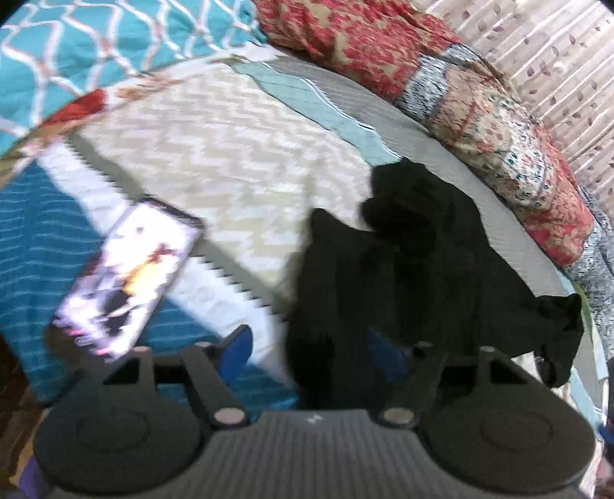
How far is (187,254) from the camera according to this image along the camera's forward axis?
211mm

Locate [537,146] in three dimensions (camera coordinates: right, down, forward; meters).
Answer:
(0.581, -0.309, 0.528)

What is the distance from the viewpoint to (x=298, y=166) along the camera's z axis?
1.015ft

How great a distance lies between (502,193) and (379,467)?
0.687m

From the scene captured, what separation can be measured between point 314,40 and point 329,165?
36.0 cm

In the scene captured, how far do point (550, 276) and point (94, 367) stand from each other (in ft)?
2.756

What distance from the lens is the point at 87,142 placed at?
8.18 inches

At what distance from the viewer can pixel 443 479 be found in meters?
0.038

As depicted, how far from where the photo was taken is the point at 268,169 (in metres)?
0.290

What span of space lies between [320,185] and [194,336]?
202 millimetres

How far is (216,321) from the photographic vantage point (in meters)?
0.198

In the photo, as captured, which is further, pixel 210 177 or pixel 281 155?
pixel 281 155

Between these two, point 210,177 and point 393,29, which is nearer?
point 210,177

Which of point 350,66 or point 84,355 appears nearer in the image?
point 84,355

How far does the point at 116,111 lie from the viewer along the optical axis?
0.241m

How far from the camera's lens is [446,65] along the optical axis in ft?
1.792

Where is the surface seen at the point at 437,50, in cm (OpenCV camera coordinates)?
(34.0, -59.3, 57.1)

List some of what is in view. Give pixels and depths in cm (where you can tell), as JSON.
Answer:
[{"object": "curtain", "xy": [567, 77]}, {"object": "phone", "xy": [127, 280], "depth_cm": 18.0}, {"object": "black pants", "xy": [422, 268]}]
